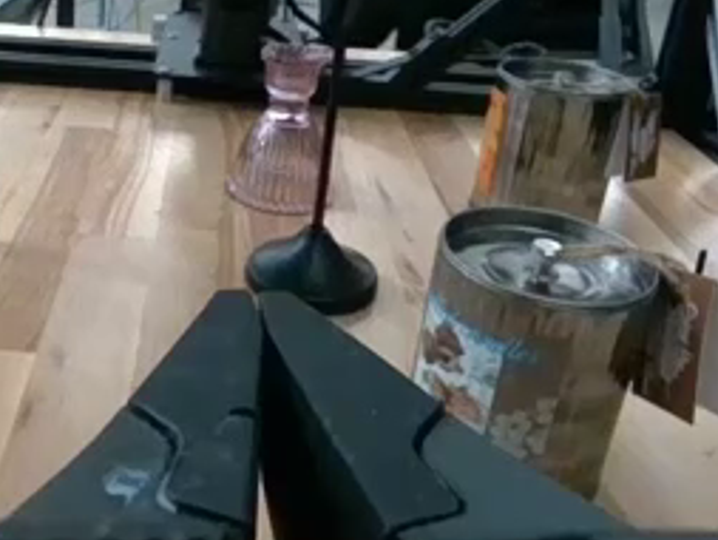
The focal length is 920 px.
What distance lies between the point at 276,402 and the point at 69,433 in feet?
0.95

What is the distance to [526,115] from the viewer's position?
0.50 meters

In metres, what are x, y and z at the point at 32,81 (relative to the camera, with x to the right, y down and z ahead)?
(-0.271, -0.157, 0.723)

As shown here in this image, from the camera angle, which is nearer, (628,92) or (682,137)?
(628,92)

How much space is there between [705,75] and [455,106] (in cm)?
20.2

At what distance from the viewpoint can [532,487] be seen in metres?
0.07

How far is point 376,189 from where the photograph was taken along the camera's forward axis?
2.042 ft

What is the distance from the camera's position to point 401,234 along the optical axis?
0.56 m

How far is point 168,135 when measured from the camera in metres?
0.66

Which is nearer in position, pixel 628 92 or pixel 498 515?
pixel 498 515

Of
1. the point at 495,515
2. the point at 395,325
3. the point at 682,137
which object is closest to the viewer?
the point at 495,515

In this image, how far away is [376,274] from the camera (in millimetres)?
500

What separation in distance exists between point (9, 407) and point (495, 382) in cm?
18.8

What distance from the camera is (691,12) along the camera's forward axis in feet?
2.62

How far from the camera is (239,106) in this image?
734 millimetres

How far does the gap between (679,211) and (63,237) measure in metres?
0.41

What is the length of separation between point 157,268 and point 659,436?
24.6 cm

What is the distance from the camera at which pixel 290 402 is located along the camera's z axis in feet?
0.28

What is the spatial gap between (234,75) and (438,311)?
44.7 cm

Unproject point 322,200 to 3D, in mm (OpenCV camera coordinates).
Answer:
(-21, -36, 476)

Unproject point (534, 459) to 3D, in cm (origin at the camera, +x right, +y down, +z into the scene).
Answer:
(5.9, 6.5, 34.5)

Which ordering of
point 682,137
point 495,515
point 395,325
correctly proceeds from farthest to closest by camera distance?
point 682,137 → point 395,325 → point 495,515
